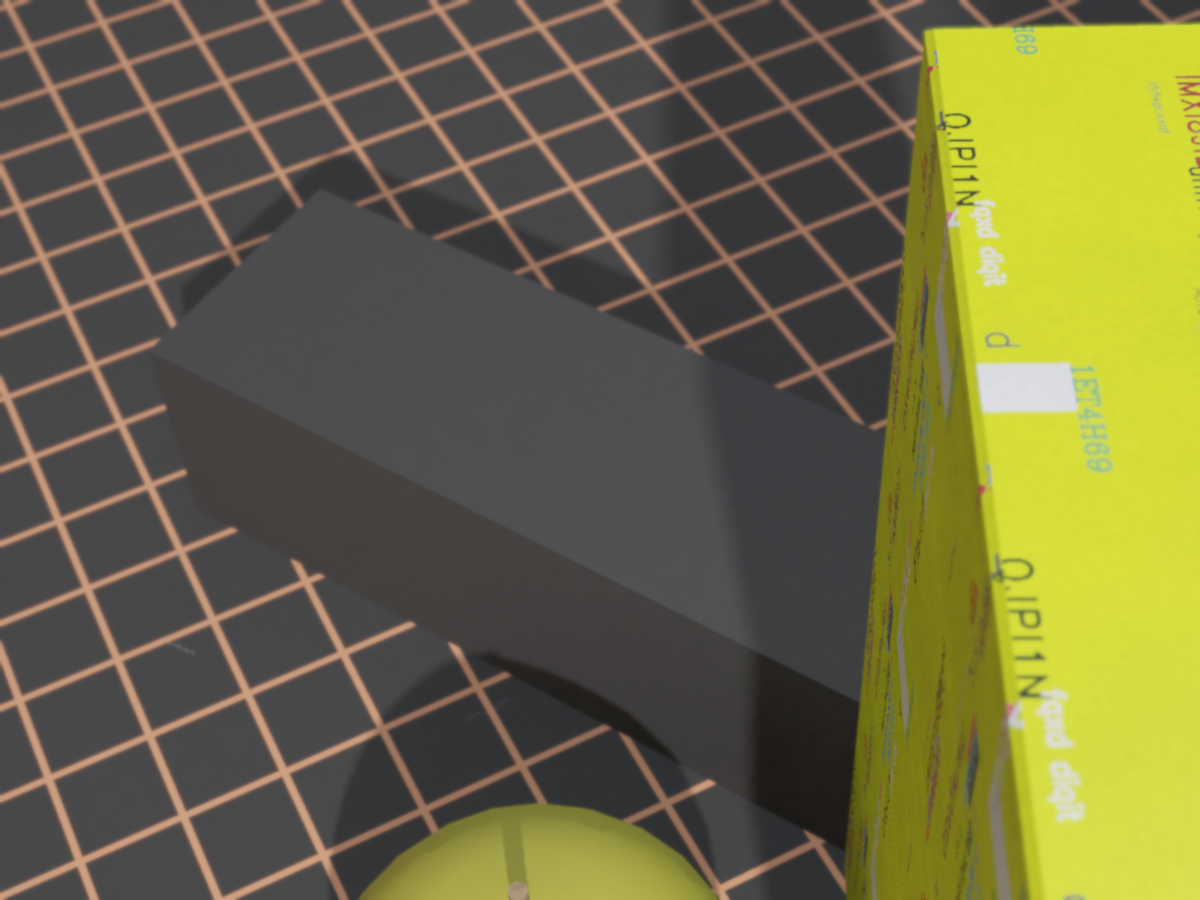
Query: Seen from the camera, which is farther off, the point at (1090, 297) or the block at (545, 494)? Answer in a sentence.
Result: The block at (545, 494) is more distant.
Query: Give the depth of the point at (383, 479) relative to the camera. Answer in a sentence.
Result: The depth is 325 millimetres.
Query: Do you think the point at (769, 545) or the point at (1159, 212) is closer to the camera? Tell me briefly.
Result: Going with the point at (1159, 212).
Query: Compute the depth of the point at (128, 495) in camera coordinates. Answer in a sentence.
Result: It's 378 millimetres away.
Query: Given the point at (245, 474) and the point at (979, 82), return the one closer to the camera. Tell me briefly.
Result: the point at (979, 82)
